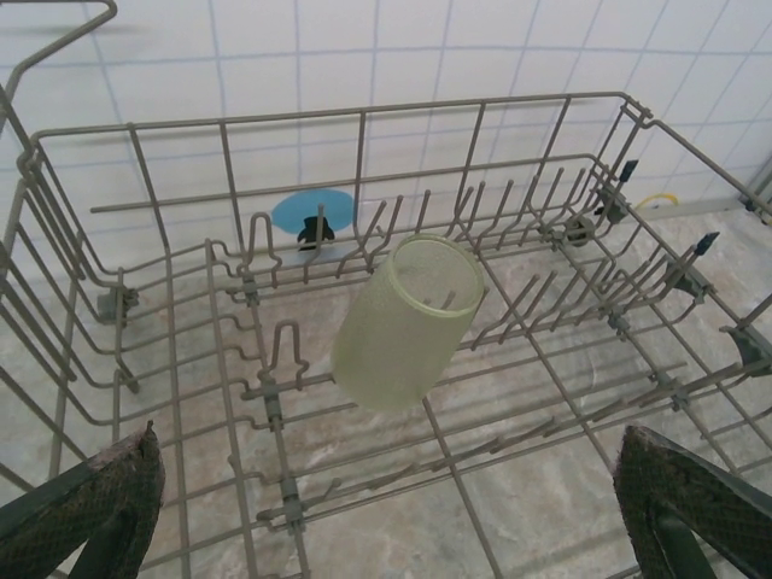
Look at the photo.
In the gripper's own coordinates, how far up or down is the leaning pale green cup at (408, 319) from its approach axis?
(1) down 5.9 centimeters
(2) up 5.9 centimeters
1
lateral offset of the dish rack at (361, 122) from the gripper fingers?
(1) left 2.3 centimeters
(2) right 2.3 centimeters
1
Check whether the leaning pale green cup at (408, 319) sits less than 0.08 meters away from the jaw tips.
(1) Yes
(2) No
2
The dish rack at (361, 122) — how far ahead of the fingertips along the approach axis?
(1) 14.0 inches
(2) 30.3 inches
1
